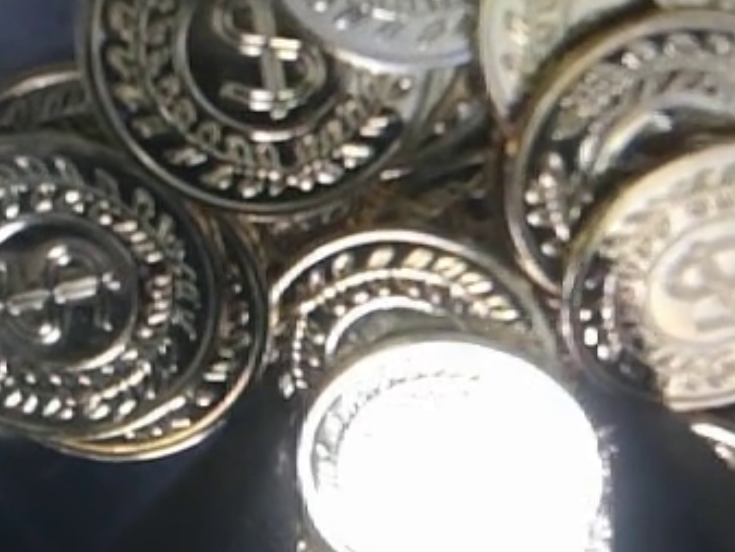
<question>Estimate depth: the spot at (461,44). Answer in centimeters. Round it. Leave out the unit.</question>
<answer>10</answer>
<question>camera to the spot at (489,422) distance pls
Answer in centimeters. Round it. Leave out the unit.</question>
<answer>12</answer>
<question>Please report the distance between the lens and the spot at (507,186). Answer in centimeters. Round it. Leave out the unit.</question>
<answer>11</answer>
<question>What depth would a depth sensor at the camera report for the spot at (631,114)? Answer in centimeters. Round it. Leave out the unit.</question>
<answer>11</answer>
<question>depth from camera for the spot at (633,27)
Answer in centimeters. Round it. Leave out the unit.</question>
<answer>10</answer>
